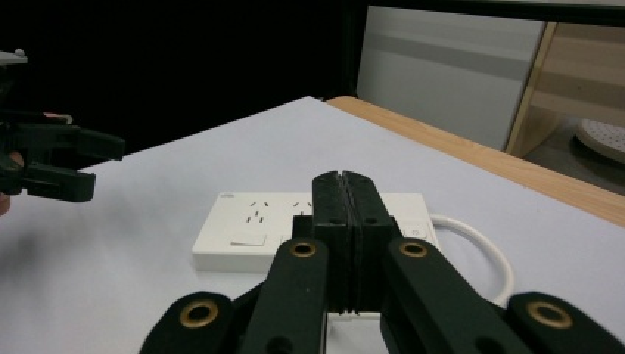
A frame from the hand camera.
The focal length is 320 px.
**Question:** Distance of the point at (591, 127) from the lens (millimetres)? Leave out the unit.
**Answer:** 1518

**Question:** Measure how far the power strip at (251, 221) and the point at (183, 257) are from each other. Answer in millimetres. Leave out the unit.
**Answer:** 72

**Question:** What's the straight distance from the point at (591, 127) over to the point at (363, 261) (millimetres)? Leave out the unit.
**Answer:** 1974

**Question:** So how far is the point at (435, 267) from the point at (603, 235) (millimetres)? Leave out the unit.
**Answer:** 348

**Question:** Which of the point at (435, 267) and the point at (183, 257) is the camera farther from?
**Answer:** point at (183, 257)

